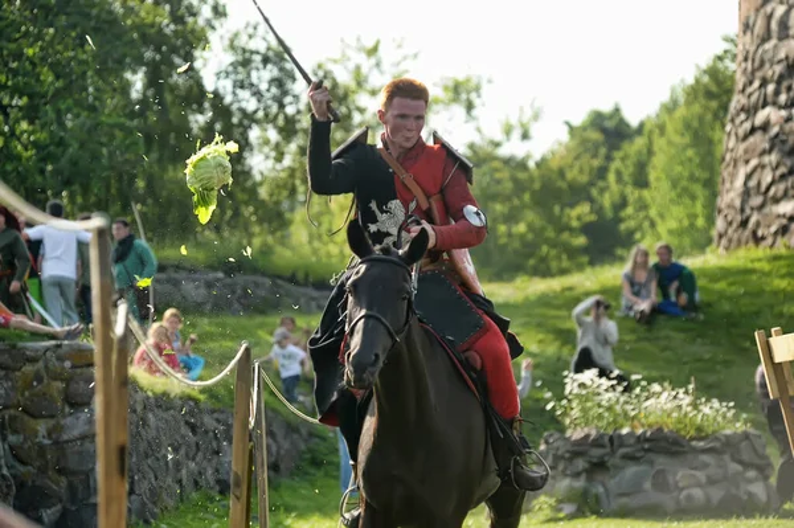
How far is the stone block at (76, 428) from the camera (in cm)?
1405.5
